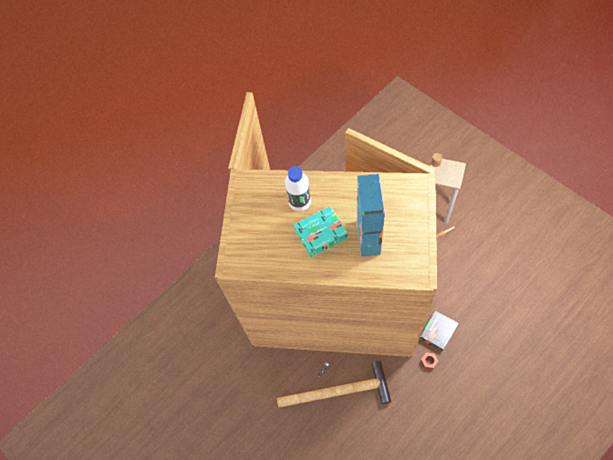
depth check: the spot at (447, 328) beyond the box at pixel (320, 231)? yep
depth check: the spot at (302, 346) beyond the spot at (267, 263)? yep
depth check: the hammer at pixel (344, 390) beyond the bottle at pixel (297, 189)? yep
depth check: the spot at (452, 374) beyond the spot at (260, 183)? yep
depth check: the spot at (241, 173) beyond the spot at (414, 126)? nope
